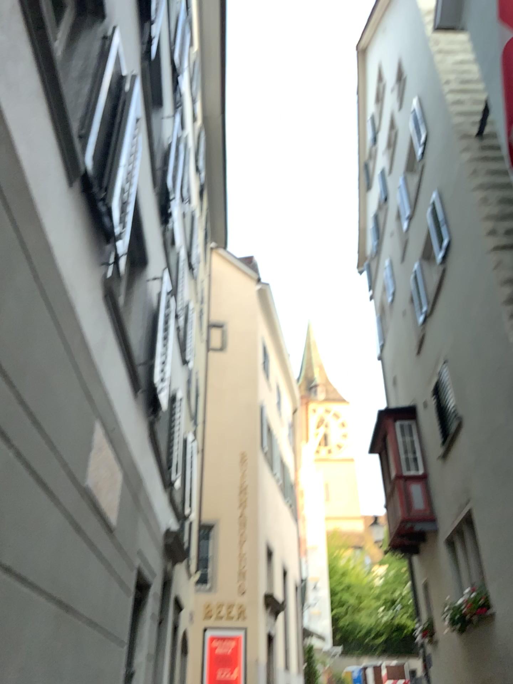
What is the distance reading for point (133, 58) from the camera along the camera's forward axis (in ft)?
15.0

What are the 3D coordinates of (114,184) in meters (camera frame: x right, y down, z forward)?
(-0.91, -1.00, 3.69)

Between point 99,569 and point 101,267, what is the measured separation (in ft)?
6.34

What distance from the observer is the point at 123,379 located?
440 centimetres

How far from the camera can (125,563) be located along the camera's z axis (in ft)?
14.6

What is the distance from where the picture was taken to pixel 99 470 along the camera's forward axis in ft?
12.2

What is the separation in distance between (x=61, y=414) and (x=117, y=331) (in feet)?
4.66

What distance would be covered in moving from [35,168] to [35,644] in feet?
6.61

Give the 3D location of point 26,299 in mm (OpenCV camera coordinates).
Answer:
(-918, -163, 2297)

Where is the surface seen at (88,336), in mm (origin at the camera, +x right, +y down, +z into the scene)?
(-993, -21, 3385)

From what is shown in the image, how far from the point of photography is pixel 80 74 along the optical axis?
10.7 feet

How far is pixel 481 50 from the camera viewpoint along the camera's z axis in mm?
3443

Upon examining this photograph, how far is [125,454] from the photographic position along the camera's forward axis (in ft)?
14.4

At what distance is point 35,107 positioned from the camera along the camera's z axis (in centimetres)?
238

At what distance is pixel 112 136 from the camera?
359 centimetres
